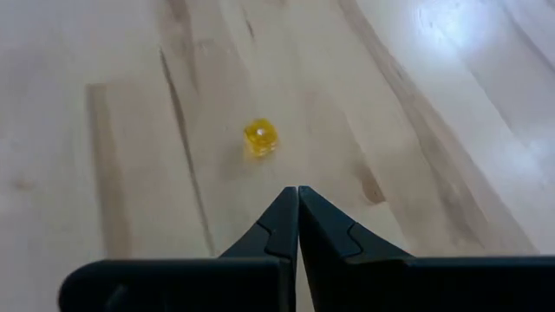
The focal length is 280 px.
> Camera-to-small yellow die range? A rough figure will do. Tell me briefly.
Roughly 13 cm.
